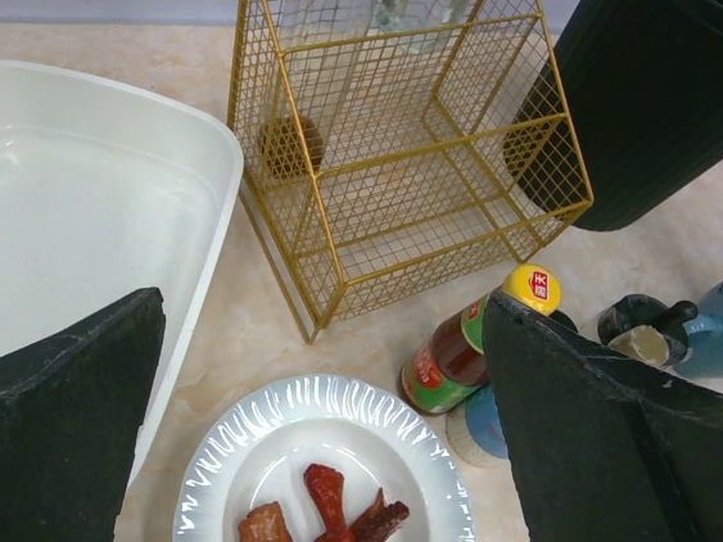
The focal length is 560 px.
1. Turn this picture through a half turn: is the white tub located at (34, 198) then on the left or right of it?
right
2. If the robot turns its camera a little to the left, does the white tub located at (34, 198) move toward the middle of the view?
yes
